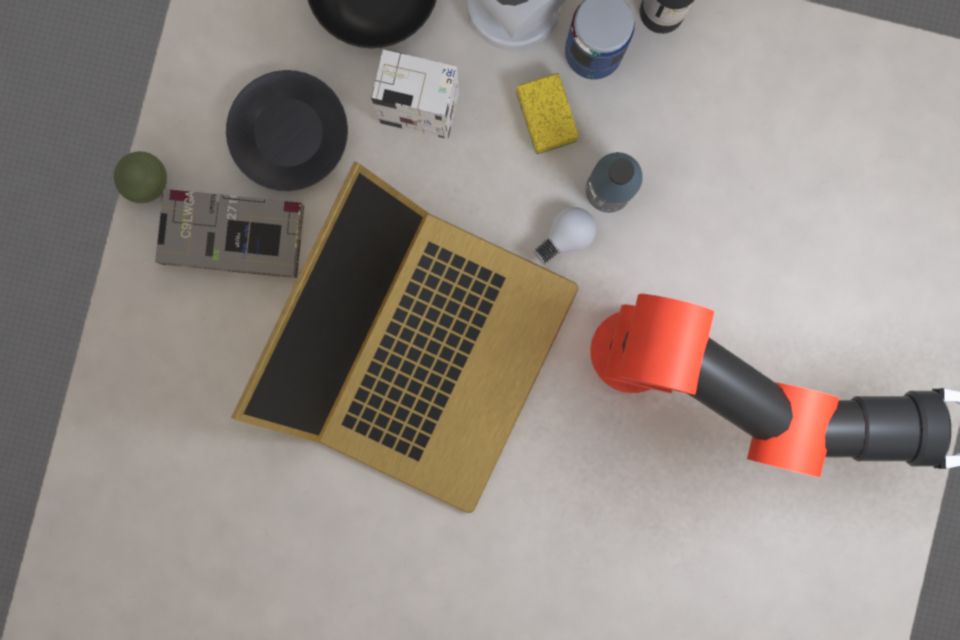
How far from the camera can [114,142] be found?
7.758 feet

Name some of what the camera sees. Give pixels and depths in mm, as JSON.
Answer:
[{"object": "plate", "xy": [286, 130], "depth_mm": 1730}, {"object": "jar", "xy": [599, 37], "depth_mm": 1590}]

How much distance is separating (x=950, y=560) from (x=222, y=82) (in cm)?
150.6

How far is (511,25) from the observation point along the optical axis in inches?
63.91

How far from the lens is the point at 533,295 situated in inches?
67.48

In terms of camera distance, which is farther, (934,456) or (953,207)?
(953,207)

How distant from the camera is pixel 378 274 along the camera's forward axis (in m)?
1.67

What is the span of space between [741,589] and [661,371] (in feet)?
1.63

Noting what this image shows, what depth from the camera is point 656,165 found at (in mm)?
1734

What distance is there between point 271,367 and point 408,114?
1.163 feet

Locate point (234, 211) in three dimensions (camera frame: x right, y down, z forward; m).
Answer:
(-0.314, -0.139, 1.693)

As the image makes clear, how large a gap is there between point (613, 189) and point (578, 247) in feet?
0.37

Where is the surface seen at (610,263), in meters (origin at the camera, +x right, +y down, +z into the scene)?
(0.170, -0.074, 1.728)

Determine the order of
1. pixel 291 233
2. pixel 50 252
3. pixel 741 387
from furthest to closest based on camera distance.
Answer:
pixel 50 252, pixel 291 233, pixel 741 387

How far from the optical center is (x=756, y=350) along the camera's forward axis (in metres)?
1.72

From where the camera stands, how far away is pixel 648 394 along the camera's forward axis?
5.646 feet

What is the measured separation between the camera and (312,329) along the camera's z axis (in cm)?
158.7

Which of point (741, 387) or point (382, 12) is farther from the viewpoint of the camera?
point (382, 12)
